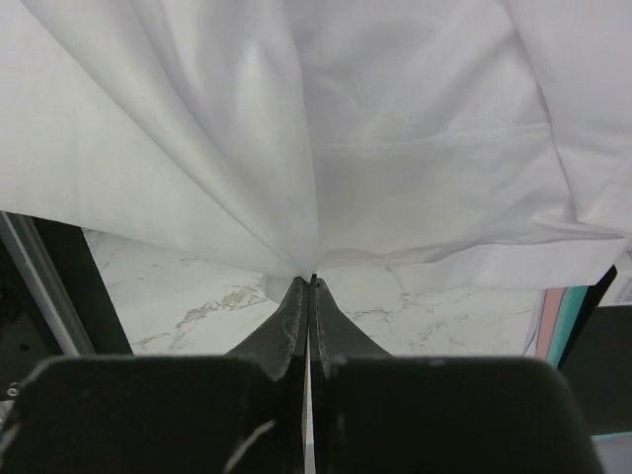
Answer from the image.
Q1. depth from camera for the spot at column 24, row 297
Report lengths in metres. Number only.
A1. 0.260

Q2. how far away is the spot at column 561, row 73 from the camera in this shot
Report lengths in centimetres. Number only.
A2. 23.2

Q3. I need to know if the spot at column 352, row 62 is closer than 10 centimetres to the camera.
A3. no

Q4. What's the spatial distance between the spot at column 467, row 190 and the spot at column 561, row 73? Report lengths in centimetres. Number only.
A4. 8.8

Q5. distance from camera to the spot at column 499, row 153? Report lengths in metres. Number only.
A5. 0.259

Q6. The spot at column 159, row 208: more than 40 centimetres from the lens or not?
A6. no

